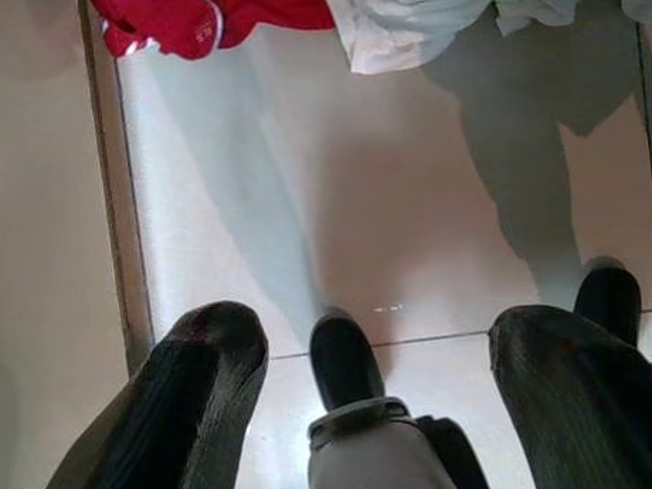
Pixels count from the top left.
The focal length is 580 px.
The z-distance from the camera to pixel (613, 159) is 606 mm.
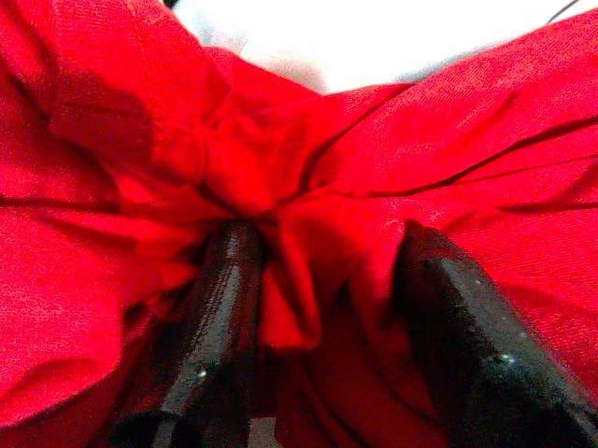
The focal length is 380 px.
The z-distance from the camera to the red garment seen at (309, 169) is 92 mm.
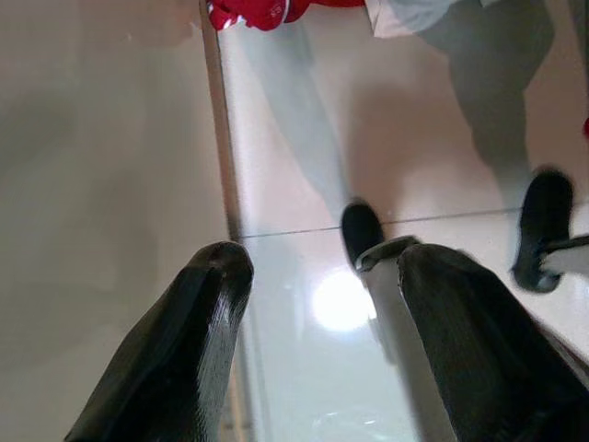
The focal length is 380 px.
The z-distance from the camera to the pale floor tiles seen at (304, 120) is 600 mm.
